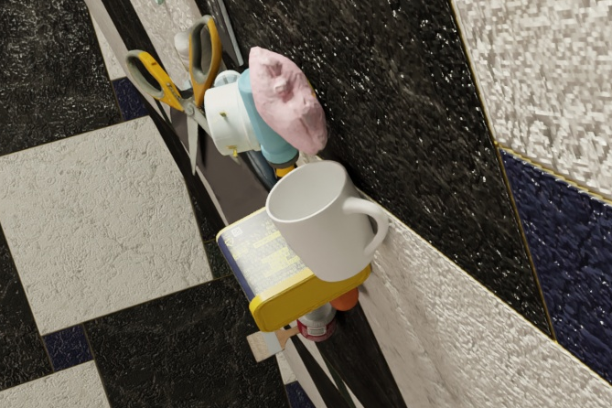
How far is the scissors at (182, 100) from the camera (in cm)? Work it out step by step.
Edge pixels: (196, 21), (195, 172)
Physical size across the line of sight ~ 18.5 cm
Apparent size = sqrt((196 - 195)**2 + (172 - 21)**2) = 151 px
Focal length ~ 840 px
Depth = focal length * physical size / apparent size = 840 * 18.5 / 151 = 102.9 cm
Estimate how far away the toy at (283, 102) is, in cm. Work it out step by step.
Edge pixels: (255, 46), (316, 155)
Physical size across the line of sight ~ 10.7 cm
Apparent size = sqrt((316 - 255)**2 + (155 - 46)**2) = 125 px
Depth = focal length * physical size / apparent size = 840 * 10.7 / 125 = 71.9 cm
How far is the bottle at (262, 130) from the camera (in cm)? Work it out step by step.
Edge pixels: (239, 76), (294, 164)
Physical size across the line of sight ~ 10.7 cm
Apparent size = sqrt((294 - 239)**2 + (164 - 76)**2) = 104 px
Depth = focal length * physical size / apparent size = 840 * 10.7 / 104 = 86.4 cm
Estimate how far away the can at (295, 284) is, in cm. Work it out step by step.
Edge pixels: (256, 325), (370, 265)
Physical size across the line of sight ~ 13.8 cm
Apparent size = sqrt((370 - 256)**2 + (325 - 265)**2) = 129 px
Depth = focal length * physical size / apparent size = 840 * 13.8 / 129 = 89.9 cm
